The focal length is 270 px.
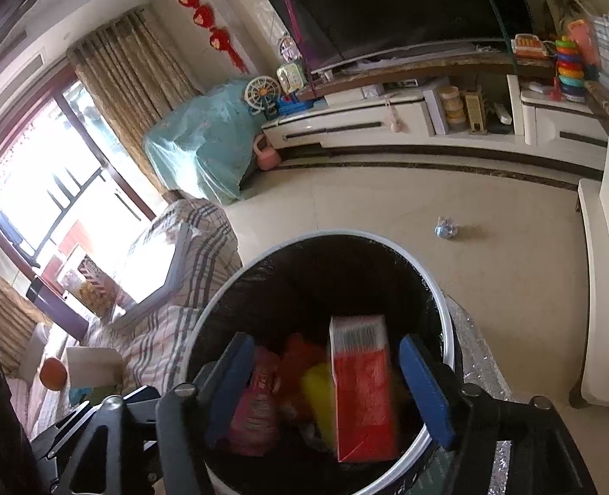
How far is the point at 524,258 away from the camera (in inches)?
22.36

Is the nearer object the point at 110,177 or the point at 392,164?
the point at 392,164

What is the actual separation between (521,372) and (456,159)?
0.900 m

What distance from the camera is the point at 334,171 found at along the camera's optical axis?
55.86 inches

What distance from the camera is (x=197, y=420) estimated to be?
6.1cm

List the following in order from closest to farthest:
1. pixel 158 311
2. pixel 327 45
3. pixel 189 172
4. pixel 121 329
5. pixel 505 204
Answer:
pixel 158 311
pixel 121 329
pixel 505 204
pixel 327 45
pixel 189 172

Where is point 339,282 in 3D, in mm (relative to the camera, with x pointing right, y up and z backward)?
(29, -29, -221)

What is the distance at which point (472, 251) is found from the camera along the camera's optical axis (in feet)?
2.237

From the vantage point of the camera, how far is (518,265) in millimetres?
565

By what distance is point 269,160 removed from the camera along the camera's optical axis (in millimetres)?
1804

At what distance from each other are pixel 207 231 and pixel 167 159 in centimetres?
186.5

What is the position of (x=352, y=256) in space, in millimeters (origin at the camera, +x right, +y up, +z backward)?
(36, -6, -201)

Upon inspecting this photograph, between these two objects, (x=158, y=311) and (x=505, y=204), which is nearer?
(x=158, y=311)

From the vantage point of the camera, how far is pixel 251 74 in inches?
66.60

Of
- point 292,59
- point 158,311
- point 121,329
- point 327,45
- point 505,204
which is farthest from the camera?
point 292,59

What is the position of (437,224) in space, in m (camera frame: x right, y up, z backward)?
(0.430, 0.079, -0.792)

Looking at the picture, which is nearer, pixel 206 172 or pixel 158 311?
pixel 158 311

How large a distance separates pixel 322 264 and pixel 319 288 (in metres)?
0.025

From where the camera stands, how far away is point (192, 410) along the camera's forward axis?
0.063 metres

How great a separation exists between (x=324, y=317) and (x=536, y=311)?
59.5cm

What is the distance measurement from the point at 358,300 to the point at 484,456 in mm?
182

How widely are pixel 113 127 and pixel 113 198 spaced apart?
1696 millimetres

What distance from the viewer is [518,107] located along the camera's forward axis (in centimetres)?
66.4
